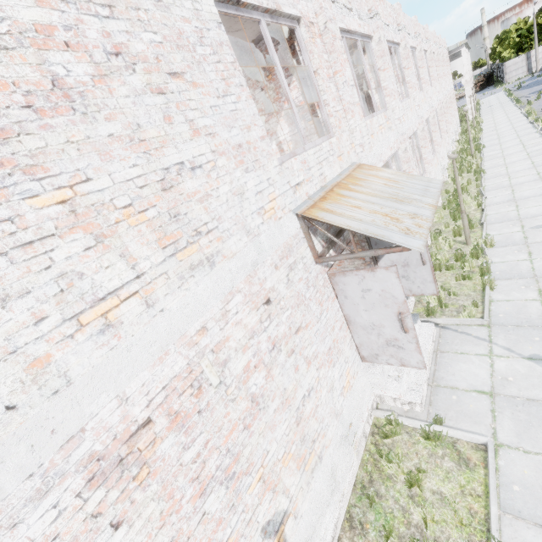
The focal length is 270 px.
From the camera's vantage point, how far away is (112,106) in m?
2.36

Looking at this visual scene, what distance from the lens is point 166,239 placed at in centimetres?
262

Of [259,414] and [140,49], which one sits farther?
[259,414]

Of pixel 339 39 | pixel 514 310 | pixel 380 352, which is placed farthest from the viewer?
pixel 514 310

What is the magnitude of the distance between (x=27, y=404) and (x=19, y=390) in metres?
0.10

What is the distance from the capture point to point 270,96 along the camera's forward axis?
6.64 m

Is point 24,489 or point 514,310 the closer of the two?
point 24,489

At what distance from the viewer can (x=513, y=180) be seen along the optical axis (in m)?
13.1

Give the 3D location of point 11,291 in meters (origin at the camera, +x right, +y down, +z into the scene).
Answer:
(-1.69, 0.14, 1.77)

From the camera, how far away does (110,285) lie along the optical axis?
87.0 inches

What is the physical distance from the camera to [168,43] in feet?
9.40

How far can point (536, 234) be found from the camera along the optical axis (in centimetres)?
880

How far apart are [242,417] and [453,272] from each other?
28.7 feet

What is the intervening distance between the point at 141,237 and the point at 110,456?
1.77m

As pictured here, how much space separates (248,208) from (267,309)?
4.41 feet

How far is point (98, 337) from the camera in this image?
2111 millimetres

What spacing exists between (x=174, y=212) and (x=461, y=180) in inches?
740

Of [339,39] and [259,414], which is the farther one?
[339,39]

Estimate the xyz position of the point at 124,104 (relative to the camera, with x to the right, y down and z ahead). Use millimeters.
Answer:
(-1325, -1500, 2443)

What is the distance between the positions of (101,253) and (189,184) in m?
1.16

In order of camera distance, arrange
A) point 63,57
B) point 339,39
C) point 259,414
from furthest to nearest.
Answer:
1. point 339,39
2. point 259,414
3. point 63,57

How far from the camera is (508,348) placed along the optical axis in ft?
19.2

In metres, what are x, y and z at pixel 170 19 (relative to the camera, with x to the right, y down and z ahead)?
(-1.08, -2.71, 2.91)
